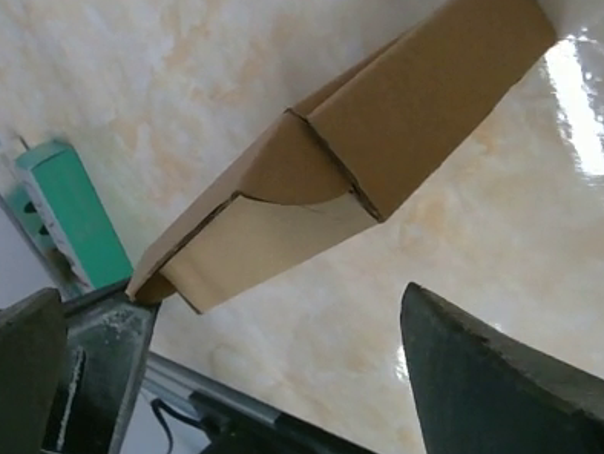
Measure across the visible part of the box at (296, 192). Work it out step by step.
True size ≈ 15.6 cm
Edges: (142, 301), (545, 18)
Size in the image = √((545 − 142)² + (301 − 18)²) = 492 px
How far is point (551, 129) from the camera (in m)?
0.174
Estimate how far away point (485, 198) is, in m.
0.205
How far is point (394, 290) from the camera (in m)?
0.273
